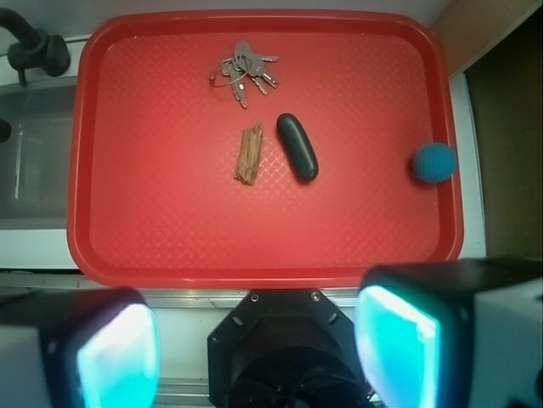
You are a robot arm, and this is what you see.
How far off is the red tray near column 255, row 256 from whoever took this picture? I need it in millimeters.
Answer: 284
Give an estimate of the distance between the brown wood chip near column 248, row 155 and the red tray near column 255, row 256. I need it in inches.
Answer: 4.0
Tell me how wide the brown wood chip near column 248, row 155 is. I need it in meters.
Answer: 0.021
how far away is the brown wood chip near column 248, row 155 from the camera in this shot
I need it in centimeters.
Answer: 27.8
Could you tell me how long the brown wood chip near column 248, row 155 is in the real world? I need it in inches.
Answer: 2.5
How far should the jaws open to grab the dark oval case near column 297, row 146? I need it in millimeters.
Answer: 25
